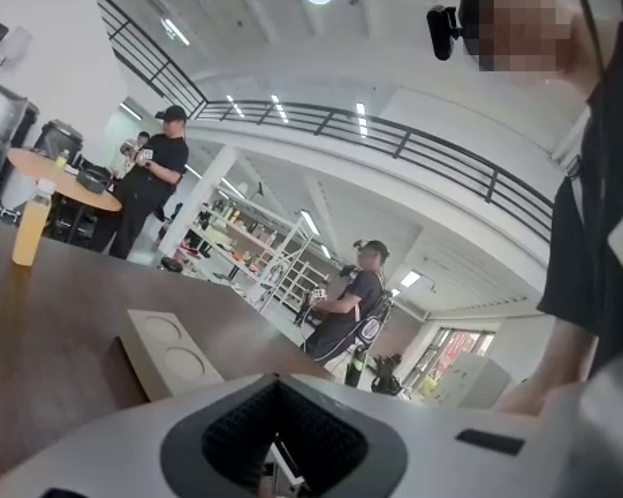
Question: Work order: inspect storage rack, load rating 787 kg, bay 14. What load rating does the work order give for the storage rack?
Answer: The work order gives a load rating of 787 kg.

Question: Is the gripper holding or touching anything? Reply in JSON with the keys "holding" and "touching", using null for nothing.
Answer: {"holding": null, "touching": null}

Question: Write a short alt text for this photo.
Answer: Gripper view of people in a bright workshop

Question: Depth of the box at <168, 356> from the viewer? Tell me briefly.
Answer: That's 0.27m.

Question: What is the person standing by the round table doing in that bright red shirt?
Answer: The shirt is black, not red.

